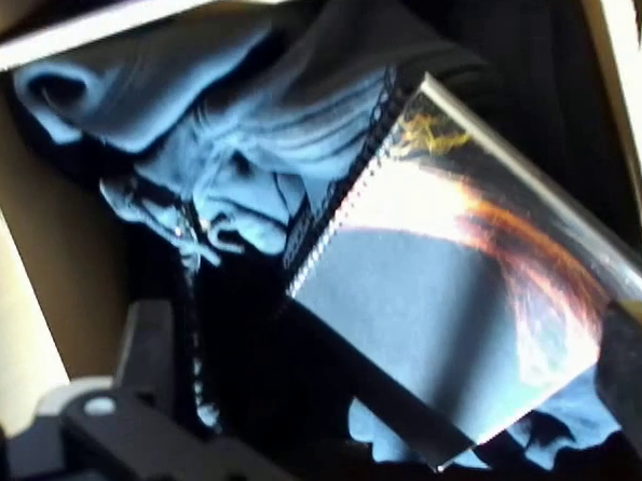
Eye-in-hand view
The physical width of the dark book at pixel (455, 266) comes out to 15 cm.
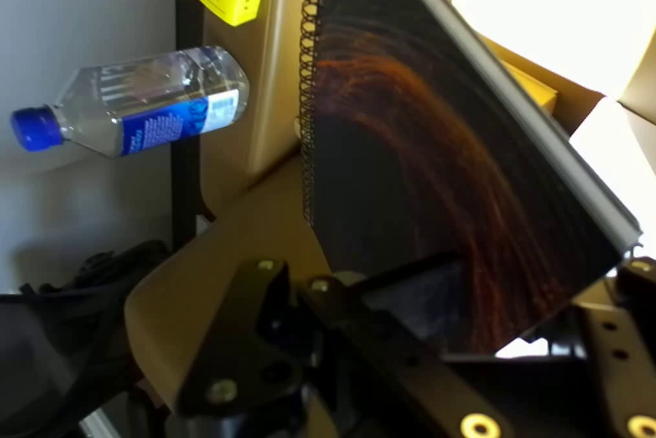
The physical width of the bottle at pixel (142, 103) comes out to 7 cm.
